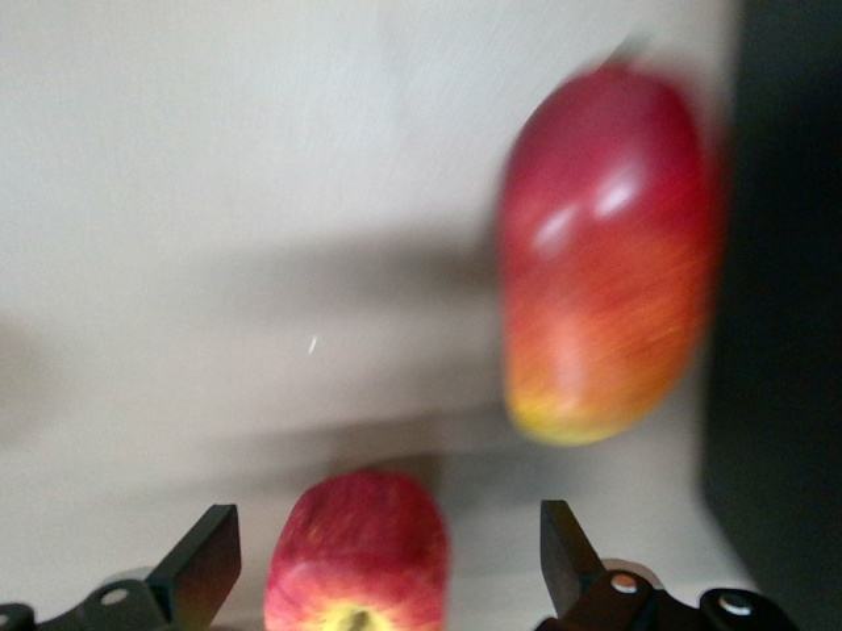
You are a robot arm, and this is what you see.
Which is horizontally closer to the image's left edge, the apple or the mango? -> the apple
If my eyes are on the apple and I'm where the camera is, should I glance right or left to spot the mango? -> right
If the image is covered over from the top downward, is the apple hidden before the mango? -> no
